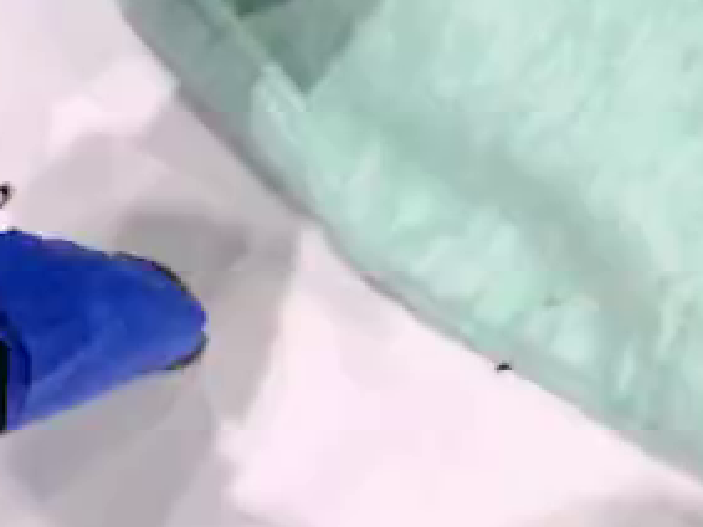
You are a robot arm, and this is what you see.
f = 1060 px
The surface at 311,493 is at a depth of 5.2 in.
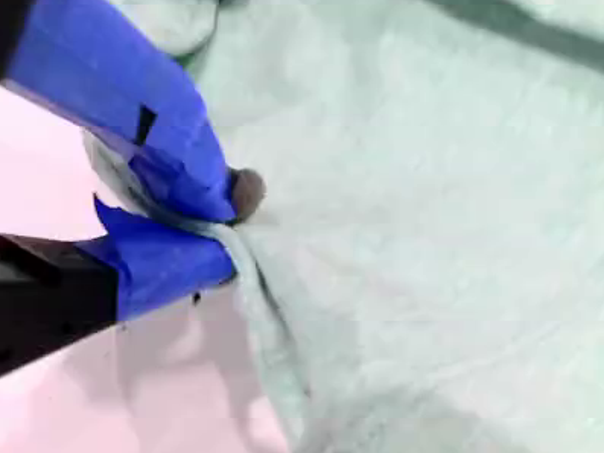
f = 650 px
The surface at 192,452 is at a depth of 6.7 in.
